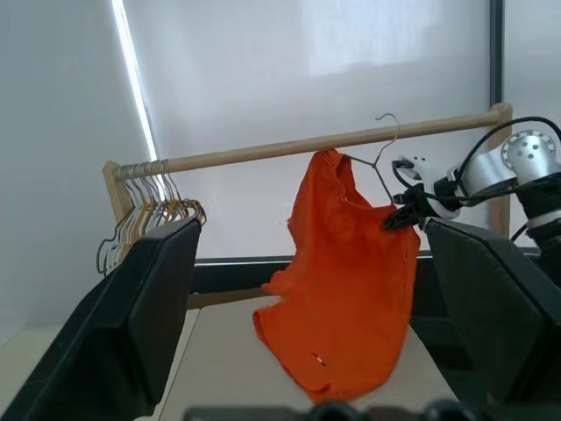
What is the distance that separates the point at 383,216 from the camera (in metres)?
0.540

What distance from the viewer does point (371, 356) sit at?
19.81 inches

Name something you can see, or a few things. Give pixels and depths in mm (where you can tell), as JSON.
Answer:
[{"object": "wooden rail", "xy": [263, 156], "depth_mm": 679}, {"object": "wire hanger", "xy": [374, 165]}, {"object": "shorts", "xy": [341, 281], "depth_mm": 611}]

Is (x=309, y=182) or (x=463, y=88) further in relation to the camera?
(x=463, y=88)

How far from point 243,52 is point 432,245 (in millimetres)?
1035

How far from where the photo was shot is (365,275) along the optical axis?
59.4 cm

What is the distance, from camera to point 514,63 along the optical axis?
0.855 metres

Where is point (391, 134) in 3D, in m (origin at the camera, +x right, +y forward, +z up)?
(0.203, 0.620, 0.141)

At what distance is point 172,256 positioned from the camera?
81 mm

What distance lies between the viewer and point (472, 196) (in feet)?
1.388

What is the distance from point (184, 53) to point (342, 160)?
2.331 ft

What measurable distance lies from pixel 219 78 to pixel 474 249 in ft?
3.532

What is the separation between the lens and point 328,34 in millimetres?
958

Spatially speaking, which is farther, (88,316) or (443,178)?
(443,178)

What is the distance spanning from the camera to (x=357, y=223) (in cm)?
57.9

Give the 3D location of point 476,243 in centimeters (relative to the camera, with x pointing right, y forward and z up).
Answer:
(4.7, 8.1, -0.7)

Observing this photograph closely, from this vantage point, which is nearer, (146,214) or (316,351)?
(316,351)
